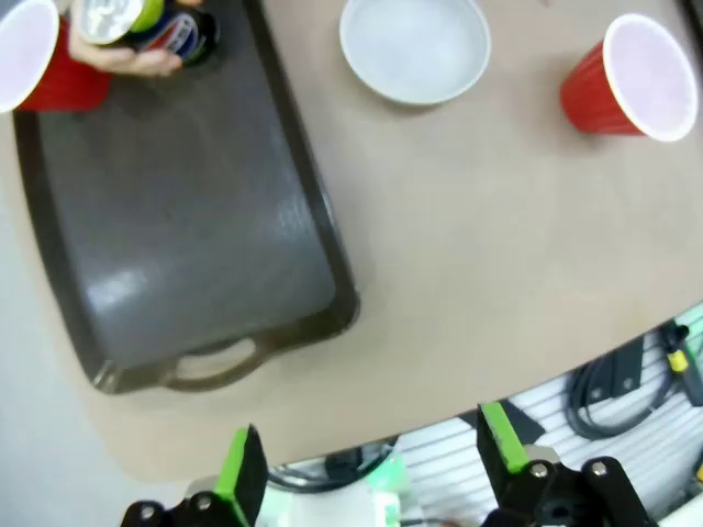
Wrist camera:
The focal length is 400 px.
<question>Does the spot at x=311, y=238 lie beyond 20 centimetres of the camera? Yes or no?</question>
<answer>Yes.</answer>
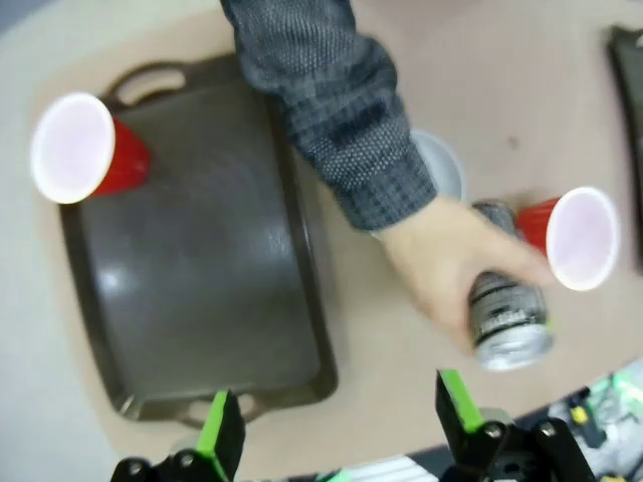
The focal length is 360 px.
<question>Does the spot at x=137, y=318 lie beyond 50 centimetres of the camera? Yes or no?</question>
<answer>No.</answer>
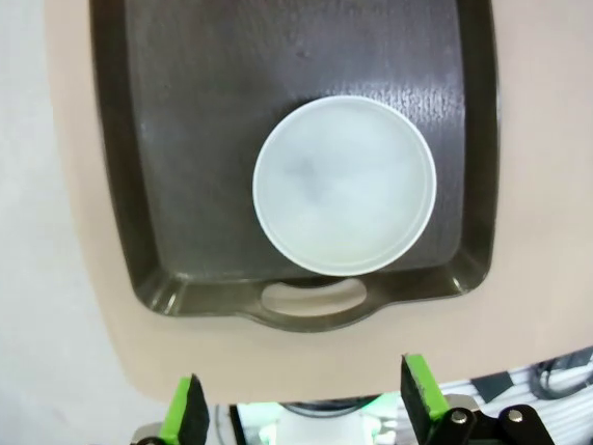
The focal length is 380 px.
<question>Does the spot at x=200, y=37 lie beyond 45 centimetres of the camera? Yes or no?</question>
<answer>No.</answer>
